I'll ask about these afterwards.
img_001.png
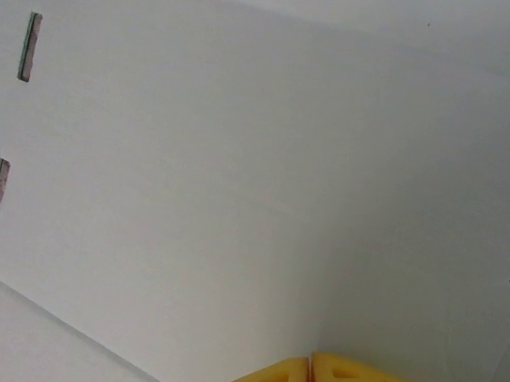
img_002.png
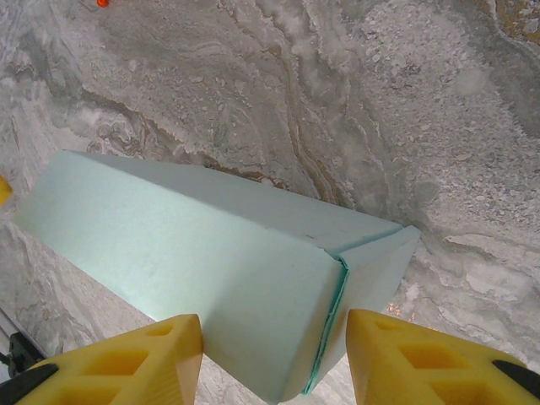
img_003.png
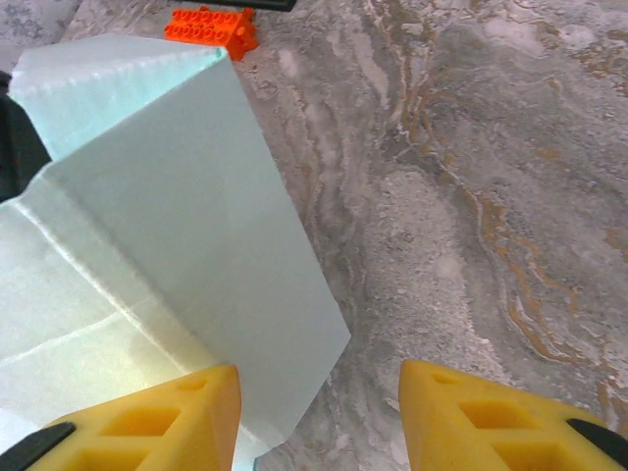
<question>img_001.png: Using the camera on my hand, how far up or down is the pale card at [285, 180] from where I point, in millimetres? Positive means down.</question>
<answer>-39</answer>
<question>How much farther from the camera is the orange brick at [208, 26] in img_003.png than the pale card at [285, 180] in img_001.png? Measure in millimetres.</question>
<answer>229</answer>
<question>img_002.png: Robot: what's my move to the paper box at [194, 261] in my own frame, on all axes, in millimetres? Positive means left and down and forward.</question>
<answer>25, -11, 16</answer>
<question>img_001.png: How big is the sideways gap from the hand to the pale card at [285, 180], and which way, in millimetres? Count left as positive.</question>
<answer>6</answer>
